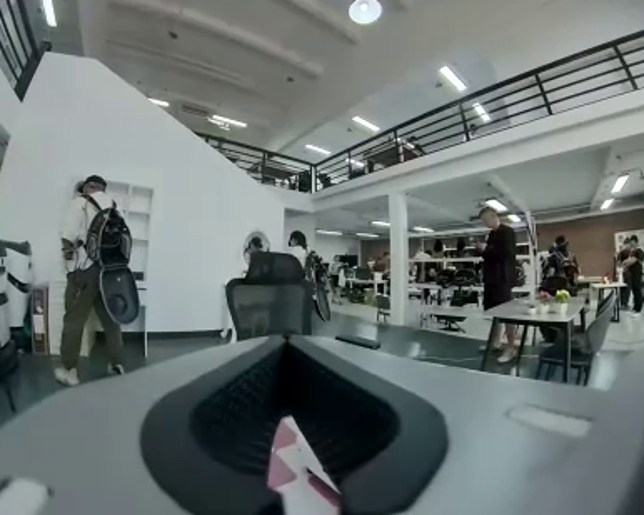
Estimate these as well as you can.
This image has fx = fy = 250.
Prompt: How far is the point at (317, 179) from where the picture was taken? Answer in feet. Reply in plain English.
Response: Close to 21.8ft.

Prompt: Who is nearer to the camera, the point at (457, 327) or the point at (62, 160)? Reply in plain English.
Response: Going with the point at (62, 160).

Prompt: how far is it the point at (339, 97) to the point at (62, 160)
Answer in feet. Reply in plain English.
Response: It's about 20.3ft.

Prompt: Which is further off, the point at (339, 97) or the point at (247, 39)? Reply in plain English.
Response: It would be the point at (339, 97).

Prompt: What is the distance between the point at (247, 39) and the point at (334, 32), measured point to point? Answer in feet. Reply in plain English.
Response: About 7.0ft apart.

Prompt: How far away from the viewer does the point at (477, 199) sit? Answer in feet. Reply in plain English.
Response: 17.1ft, roughly.

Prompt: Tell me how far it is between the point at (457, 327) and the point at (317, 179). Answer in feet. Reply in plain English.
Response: The distance is about 15.9ft.

